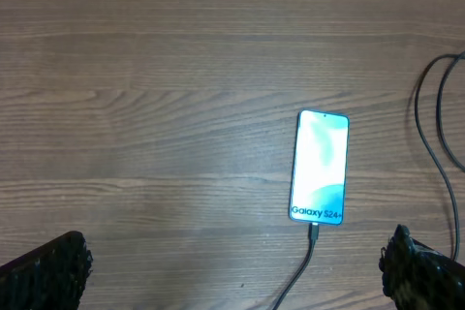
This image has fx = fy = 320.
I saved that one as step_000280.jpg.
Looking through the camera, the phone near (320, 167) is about 0.45 meters away.
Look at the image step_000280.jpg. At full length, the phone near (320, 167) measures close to 0.16 meters.
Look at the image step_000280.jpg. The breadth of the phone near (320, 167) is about 0.07 meters.
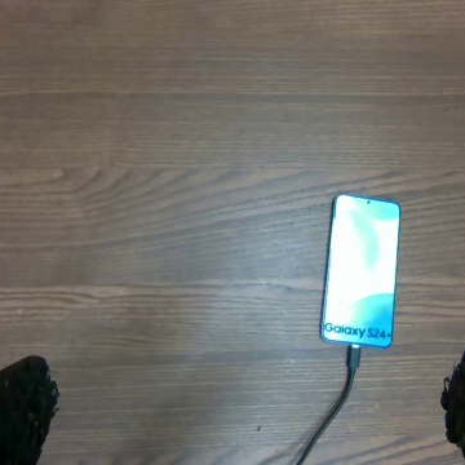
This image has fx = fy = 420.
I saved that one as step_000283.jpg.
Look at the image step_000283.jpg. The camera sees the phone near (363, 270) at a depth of 0.45 meters.
